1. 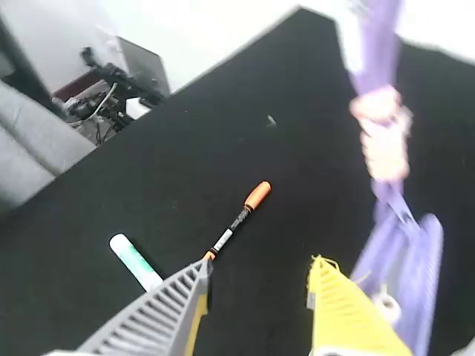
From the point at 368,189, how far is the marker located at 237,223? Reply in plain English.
distance from the point at 368,189 to the marker located at 237,223 is roughly 16.3 cm
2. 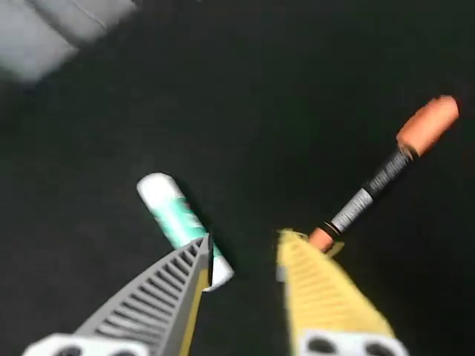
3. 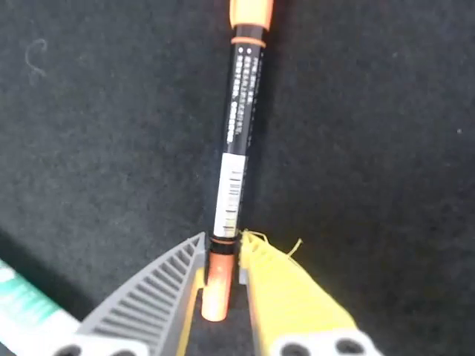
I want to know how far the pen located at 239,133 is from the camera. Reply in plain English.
In this image, the depth of the pen located at 239,133 is roughly 10.9 cm.
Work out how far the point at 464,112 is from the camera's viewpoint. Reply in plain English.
The photo places the point at 464,112 at a depth of 10.4 cm.
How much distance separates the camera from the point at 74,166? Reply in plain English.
The point at 74,166 has a depth from the camera of 12.4 cm.
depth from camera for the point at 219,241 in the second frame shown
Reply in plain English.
From the lens, the point at 219,241 in the second frame shown is about 22.1 cm away.
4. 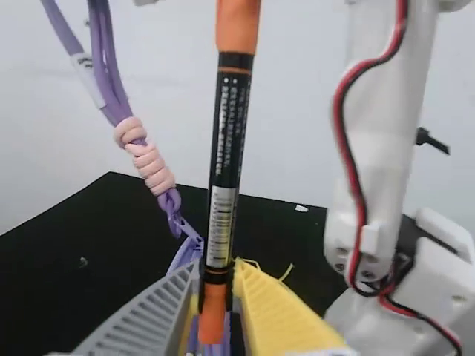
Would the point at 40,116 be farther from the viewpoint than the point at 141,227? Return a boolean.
True
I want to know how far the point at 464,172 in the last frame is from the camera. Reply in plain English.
The camera sees the point at 464,172 in the last frame at a depth of 69.0 cm.
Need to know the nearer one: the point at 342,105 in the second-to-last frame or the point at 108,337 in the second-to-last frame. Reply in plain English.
Checking the point at 342,105 in the second-to-last frame against the point at 108,337 in the second-to-last frame, the one with less depth is the point at 108,337 in the second-to-last frame.
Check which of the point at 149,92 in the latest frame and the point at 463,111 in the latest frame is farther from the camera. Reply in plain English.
When the point at 149,92 in the latest frame and the point at 463,111 in the latest frame are compared by camera distance, the farther is the point at 149,92 in the latest frame.
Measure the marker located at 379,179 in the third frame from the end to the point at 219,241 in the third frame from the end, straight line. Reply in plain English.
The vector from the marker located at 379,179 in the third frame from the end to the point at 219,241 in the third frame from the end has a length of 10.8 cm.
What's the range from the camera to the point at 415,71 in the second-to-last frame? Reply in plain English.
The distance from the camera to the point at 415,71 in the second-to-last frame is 10.3 cm.
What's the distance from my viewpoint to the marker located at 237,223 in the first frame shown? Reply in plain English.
In camera coordinates, the marker located at 237,223 in the first frame shown has a depth of 39.9 cm.
